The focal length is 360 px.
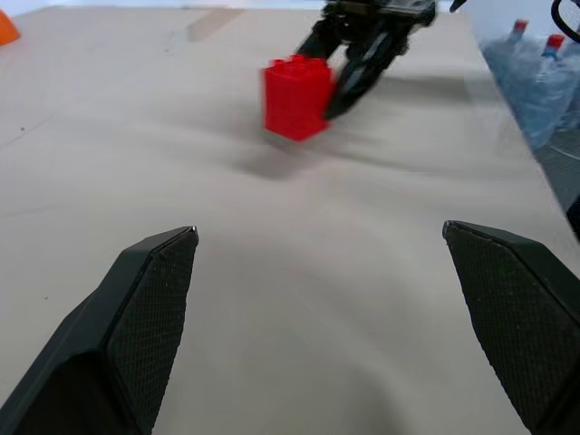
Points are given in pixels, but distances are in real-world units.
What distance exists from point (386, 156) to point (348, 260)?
0.341 ft

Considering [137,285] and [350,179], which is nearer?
[137,285]

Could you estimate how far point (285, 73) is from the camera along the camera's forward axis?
0.207 m

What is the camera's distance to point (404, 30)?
0.758ft

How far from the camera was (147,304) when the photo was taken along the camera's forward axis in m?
0.069

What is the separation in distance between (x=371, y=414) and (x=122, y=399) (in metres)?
0.089

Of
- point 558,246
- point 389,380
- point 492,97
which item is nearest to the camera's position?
point 389,380

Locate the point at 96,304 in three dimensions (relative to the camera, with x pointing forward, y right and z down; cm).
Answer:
(6.2, -3.4, 1.5)

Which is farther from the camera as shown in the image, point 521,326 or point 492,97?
point 492,97

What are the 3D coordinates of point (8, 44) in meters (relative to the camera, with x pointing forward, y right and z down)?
(0.474, -0.381, -0.236)

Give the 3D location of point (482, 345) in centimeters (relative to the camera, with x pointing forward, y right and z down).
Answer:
(8.3, 4.5, 3.0)

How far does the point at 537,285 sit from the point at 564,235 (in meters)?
0.157

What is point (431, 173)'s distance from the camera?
0.762 feet

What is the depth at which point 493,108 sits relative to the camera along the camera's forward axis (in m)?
0.303

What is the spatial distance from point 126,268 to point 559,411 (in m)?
0.083

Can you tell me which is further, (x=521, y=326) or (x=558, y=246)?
(x=558, y=246)

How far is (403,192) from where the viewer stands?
0.218m

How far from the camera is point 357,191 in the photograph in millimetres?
218

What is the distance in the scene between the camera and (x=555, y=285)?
0.207 ft

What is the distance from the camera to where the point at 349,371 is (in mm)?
131

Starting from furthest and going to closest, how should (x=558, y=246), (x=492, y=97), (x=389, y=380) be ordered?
(x=492, y=97) → (x=558, y=246) → (x=389, y=380)

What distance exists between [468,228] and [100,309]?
85 millimetres

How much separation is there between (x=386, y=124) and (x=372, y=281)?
0.160m
